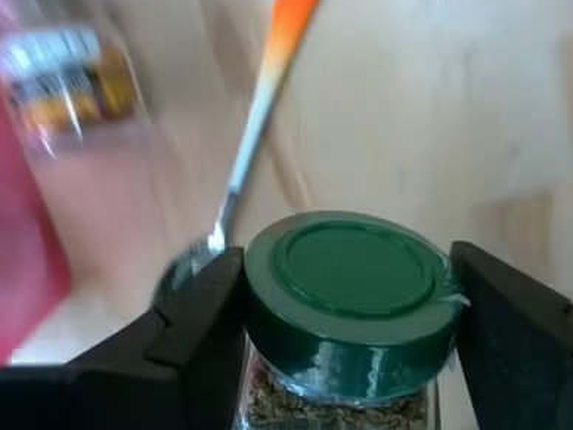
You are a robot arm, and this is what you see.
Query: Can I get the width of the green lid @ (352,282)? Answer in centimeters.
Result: 3.7
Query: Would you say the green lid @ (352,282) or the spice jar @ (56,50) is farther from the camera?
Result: spice jar
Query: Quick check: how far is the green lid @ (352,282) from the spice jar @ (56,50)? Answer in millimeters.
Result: 112
